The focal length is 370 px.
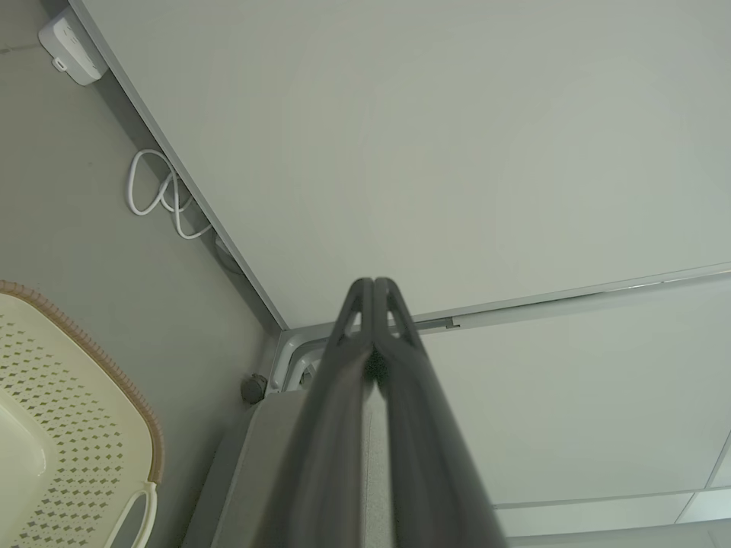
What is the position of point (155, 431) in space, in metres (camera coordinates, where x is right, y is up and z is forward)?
(-0.248, -0.188, 0.452)

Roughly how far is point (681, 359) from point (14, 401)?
51.59 inches

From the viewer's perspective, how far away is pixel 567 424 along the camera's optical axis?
1133 millimetres

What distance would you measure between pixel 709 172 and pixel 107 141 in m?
1.063

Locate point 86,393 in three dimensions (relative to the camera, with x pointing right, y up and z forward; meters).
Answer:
(-0.307, -0.132, 0.419)

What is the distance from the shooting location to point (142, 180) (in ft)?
2.318

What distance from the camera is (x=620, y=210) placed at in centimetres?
67.5

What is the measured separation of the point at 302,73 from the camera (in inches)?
22.77

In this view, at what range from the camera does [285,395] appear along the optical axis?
0.785 metres

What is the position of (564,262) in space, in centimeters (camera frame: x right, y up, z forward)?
(42.4, 2.5, 76.5)

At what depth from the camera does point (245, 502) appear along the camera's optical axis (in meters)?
0.597

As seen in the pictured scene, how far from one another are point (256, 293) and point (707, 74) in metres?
1.000

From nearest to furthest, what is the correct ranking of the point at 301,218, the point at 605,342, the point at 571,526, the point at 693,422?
the point at 301,218, the point at 605,342, the point at 693,422, the point at 571,526

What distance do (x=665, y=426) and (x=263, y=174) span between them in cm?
136.4

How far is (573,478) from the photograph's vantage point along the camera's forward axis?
1.357 metres

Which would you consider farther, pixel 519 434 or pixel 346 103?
pixel 519 434

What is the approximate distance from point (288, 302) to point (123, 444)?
0.493m

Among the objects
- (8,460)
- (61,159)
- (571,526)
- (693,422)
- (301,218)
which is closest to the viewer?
(8,460)

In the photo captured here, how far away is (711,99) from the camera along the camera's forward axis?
1.753 ft

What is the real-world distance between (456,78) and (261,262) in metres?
0.540

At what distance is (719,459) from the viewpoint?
1197 millimetres

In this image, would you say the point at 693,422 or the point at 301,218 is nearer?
the point at 301,218

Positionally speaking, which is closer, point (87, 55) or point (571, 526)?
point (87, 55)
